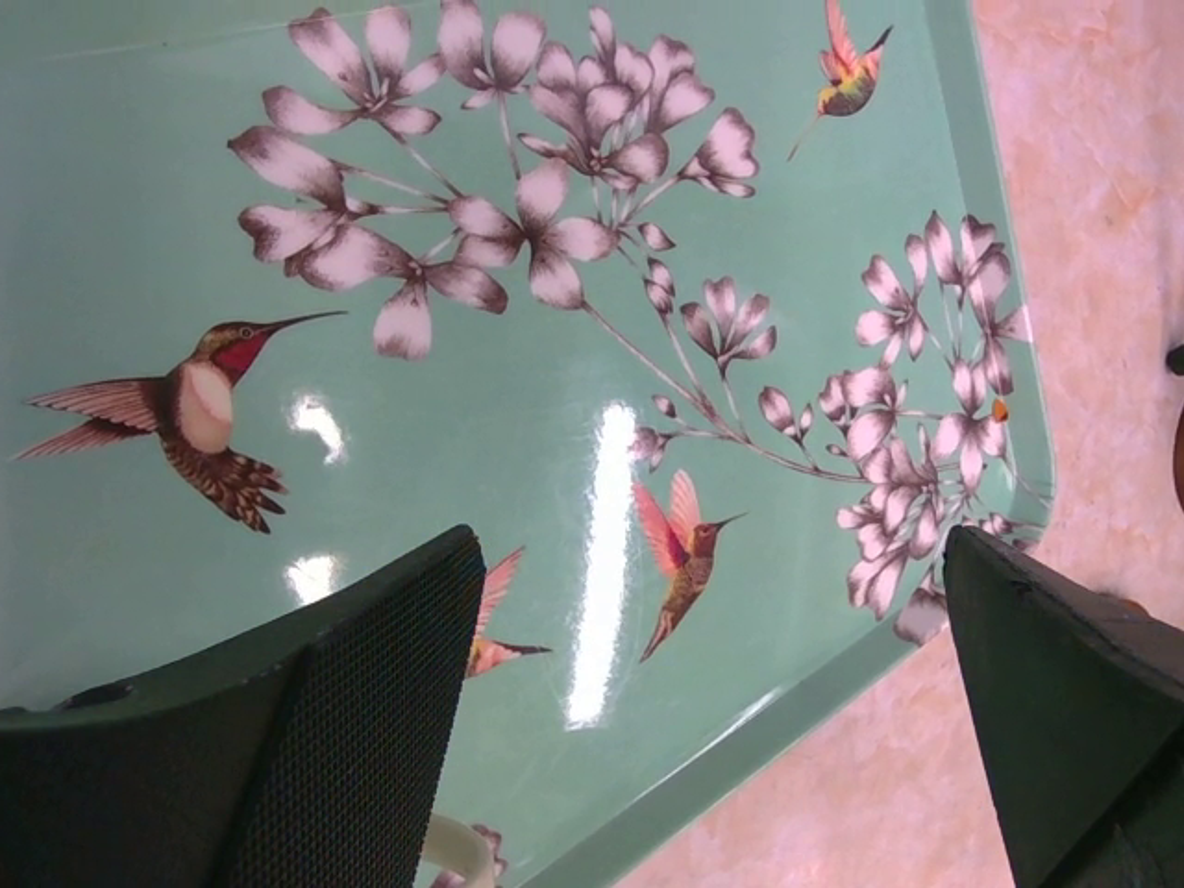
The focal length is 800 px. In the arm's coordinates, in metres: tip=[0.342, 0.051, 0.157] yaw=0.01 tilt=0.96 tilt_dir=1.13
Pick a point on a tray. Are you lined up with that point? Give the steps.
Tray: pixel (668, 315)
Going straight down, the gripper lands at: (494, 488)
Offset right in the image ≈ 0.065 m
Offset up in the image ≈ 0.060 m
Image right, in the arm's axes = (cos(yaw), sin(yaw)) = (cos(0.01), sin(0.01)) = (1.000, 0.010)
Image up, in the arm's axes = (-sin(yaw), cos(yaw)) = (-0.010, 1.000)
Move = offset right · image right + offset up · image up = 0.065 · (1.000, 0.010) + 0.060 · (-0.010, 1.000) = (0.064, 0.061) m
Target = tip + move = (0.342, 0.051) + (0.064, 0.061) = (0.406, 0.112) m
Distance to move = √(0.064² + 0.061²) = 0.088 m
Lined up (within 0.02 m)? 0.088 ≥ 0.02, so no
